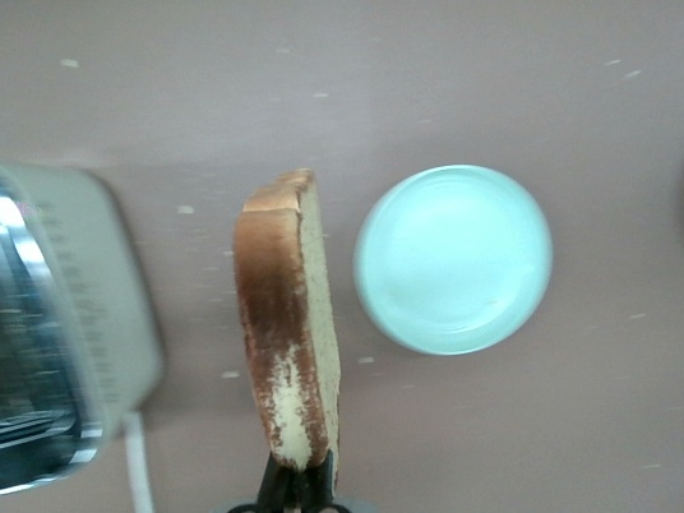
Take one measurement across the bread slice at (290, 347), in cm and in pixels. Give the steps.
Actual size ~ 9.0 cm
Edge pixels: (269, 185), (306, 467)
Size in the image = sqrt((306 - 269)**2 + (467 - 185)**2) = 284 px
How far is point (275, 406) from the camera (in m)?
0.14
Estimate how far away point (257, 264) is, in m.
0.13
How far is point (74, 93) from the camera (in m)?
0.50
